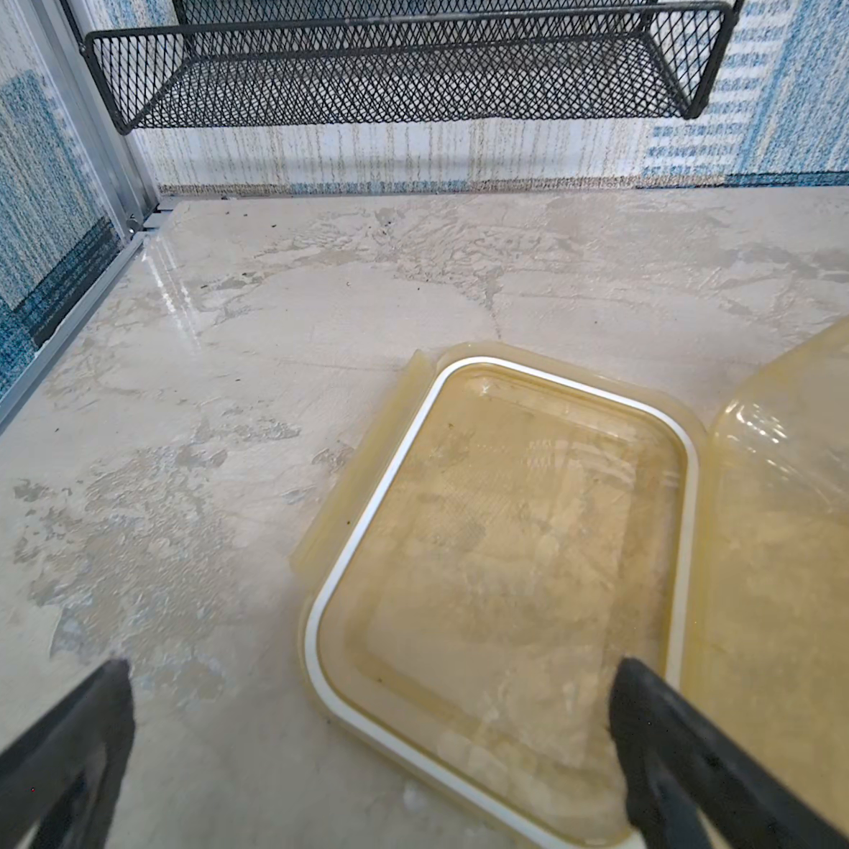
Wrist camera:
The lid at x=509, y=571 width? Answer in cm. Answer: Width-wise, the lid at x=509, y=571 comes in at 12.4 centimeters.
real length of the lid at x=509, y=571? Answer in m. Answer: Measured end to end, the lid at x=509, y=571 is approximately 0.179 meters.
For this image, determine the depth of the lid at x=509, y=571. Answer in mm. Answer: In camera coordinates, the lid at x=509, y=571 has a depth of 183 millimeters.
